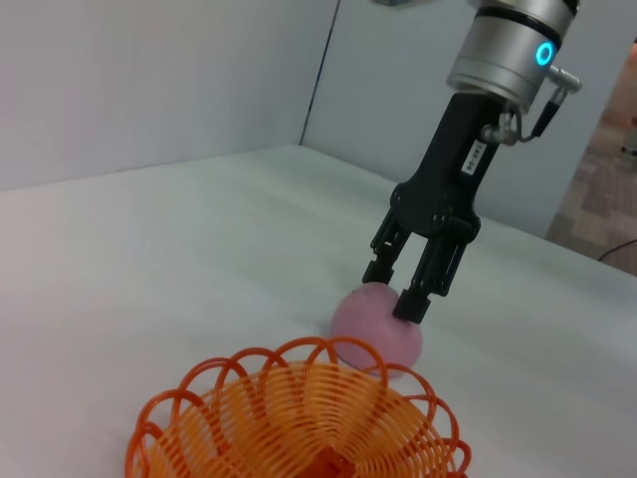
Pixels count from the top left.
How much is the distance from point (305,204) to point (260,239)? Use centimeters. Digits only.
13.6
Distance of the wall seen at (150,81) from camera < 30 cm? Don't guess: give 'skip' if it isn't shown.
no
